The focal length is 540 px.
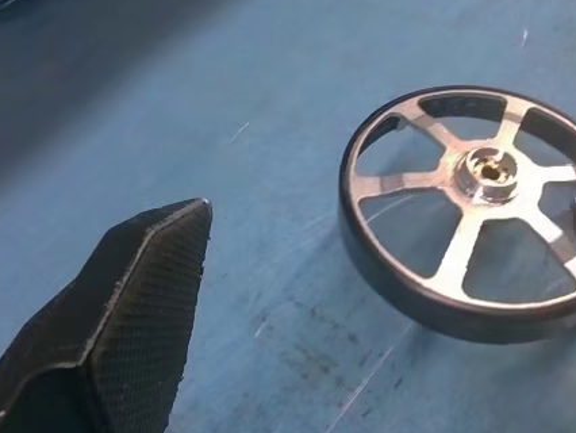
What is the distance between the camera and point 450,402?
14.0 centimetres

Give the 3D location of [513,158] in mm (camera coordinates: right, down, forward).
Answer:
(62, -16, 141)

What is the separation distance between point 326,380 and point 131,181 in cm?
14.1

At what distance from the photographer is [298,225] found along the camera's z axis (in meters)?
0.197

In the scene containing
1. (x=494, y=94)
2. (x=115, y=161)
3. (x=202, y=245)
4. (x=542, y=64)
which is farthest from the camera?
(x=115, y=161)

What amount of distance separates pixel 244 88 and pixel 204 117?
24mm

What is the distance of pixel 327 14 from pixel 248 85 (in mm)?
61

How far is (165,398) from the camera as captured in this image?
83 millimetres

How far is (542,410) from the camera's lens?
130 millimetres

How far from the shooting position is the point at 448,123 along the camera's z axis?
19.7 centimetres

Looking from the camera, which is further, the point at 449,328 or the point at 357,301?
the point at 357,301

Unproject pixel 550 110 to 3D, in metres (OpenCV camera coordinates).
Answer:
(0.081, -0.033, 0.156)

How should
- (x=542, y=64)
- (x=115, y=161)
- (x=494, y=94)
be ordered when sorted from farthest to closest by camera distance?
(x=115, y=161)
(x=542, y=64)
(x=494, y=94)

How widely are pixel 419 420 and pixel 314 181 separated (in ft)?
0.322

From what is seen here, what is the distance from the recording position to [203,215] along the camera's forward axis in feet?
0.332

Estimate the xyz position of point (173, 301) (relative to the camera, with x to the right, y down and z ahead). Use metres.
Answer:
(-0.018, 0.013, 0.087)

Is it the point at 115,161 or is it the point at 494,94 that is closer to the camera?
the point at 494,94

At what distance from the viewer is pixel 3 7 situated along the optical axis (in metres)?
0.467

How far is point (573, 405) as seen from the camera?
0.420 feet

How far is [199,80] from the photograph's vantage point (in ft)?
0.934

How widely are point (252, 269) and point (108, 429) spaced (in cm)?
12.7

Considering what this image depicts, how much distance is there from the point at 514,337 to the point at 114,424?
9.5 cm

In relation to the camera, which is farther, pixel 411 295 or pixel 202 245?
pixel 411 295
